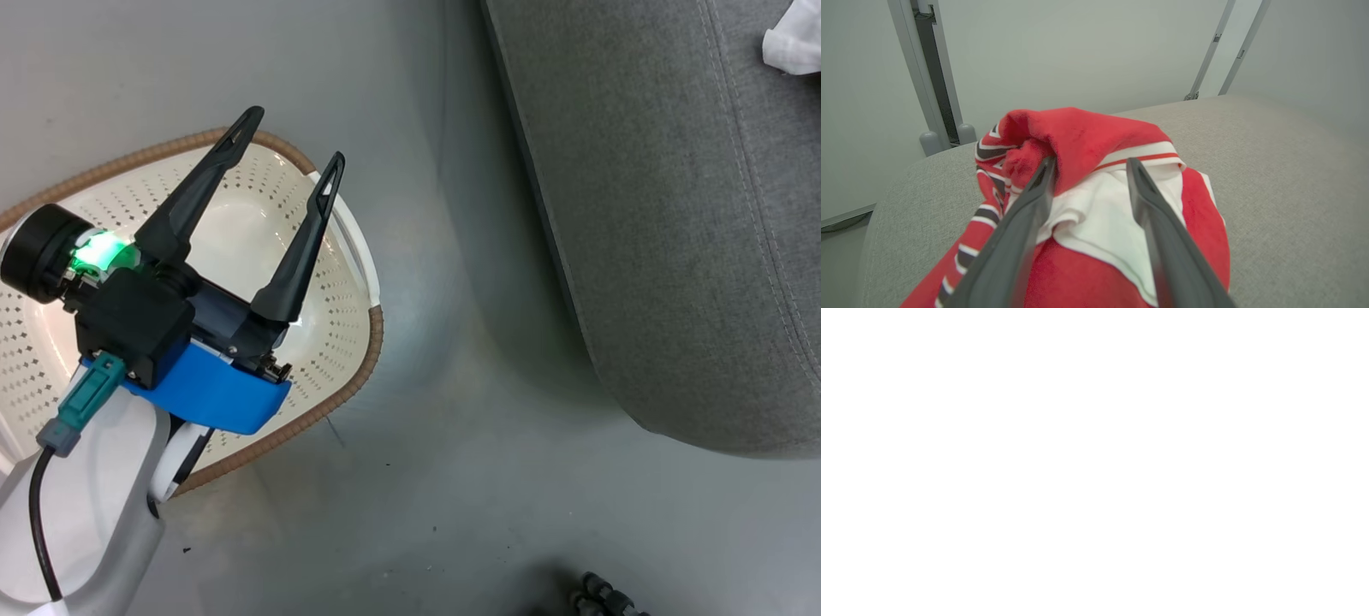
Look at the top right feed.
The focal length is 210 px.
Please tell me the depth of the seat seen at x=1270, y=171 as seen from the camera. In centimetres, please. 30.3 centimetres
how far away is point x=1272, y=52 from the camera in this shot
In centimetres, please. 77.1 centimetres
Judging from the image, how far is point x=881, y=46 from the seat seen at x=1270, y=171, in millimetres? 687 millimetres
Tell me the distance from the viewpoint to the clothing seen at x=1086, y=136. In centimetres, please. 12.1 centimetres
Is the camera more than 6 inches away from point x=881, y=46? yes
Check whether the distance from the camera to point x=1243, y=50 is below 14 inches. no
